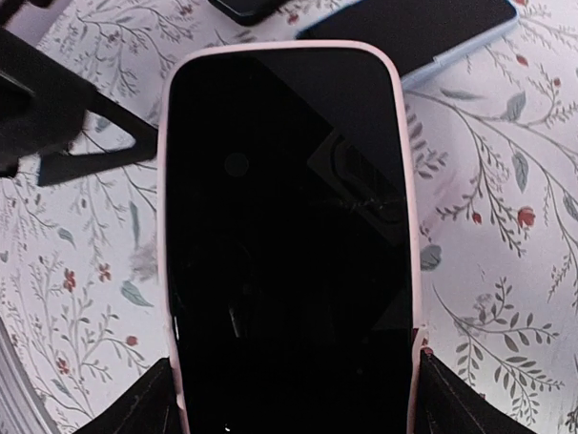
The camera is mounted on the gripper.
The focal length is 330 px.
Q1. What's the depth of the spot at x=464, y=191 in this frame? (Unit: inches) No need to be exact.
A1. The camera is 6 inches from the spot at x=464, y=191.

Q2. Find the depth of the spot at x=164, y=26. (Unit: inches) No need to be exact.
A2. I'd say 10 inches.

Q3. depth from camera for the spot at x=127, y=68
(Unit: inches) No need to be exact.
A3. Looks like 10 inches.

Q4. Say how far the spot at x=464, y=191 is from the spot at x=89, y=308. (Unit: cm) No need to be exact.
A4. Roughly 27 centimeters.

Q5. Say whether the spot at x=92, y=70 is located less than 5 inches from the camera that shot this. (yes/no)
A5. No

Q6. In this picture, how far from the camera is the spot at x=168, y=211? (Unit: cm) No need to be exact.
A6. 9 centimeters from the camera.

